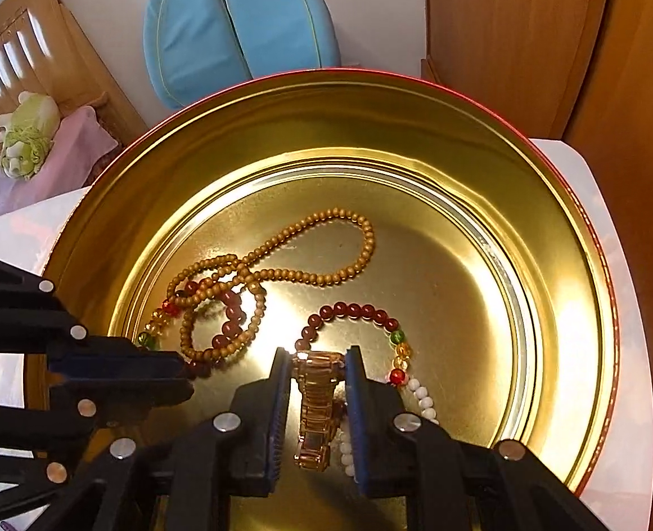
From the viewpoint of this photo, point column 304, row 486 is 5.9 inches away.
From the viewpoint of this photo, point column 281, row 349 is 4.7 inches away.
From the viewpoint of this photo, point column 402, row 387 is 6.5 inches away.
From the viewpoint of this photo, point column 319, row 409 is 5.4 inches away.
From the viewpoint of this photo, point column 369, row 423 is 3.3 inches away.
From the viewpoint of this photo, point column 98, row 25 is 29.0 inches away.
